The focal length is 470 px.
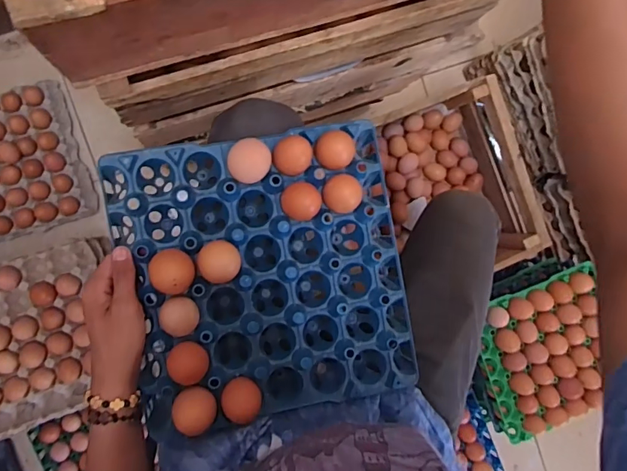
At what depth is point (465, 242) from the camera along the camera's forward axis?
2.198 ft

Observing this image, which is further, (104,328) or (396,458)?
(104,328)

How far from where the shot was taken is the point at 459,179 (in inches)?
45.06

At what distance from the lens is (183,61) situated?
1.492 feet

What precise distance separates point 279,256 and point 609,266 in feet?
0.902

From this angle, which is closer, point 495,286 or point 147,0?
point 147,0

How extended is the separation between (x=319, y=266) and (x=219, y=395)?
16.3 cm

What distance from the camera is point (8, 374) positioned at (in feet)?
2.584

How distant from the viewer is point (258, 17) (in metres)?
0.417

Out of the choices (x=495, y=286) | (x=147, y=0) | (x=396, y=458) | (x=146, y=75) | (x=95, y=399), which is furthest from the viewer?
(x=495, y=286)

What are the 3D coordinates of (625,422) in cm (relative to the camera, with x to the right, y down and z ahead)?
(17.5, 10.5, 28.0)

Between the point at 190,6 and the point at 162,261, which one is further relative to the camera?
the point at 162,261

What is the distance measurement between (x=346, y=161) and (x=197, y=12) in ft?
0.638

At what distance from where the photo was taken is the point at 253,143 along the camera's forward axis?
0.450 metres

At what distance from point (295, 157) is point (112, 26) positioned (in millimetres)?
197

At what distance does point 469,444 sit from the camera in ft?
3.387

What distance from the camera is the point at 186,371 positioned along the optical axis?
0.434m

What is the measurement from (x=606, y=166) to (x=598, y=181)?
0.040 ft

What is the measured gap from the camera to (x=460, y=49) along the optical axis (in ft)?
3.970

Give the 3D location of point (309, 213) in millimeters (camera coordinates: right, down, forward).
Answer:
(-5, -22, 464)

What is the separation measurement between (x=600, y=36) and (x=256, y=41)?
0.960ft

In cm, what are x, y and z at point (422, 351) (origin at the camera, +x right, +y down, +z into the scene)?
(13.1, 14.1, 58.2)

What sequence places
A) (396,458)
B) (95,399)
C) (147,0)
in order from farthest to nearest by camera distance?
1. (95,399)
2. (396,458)
3. (147,0)
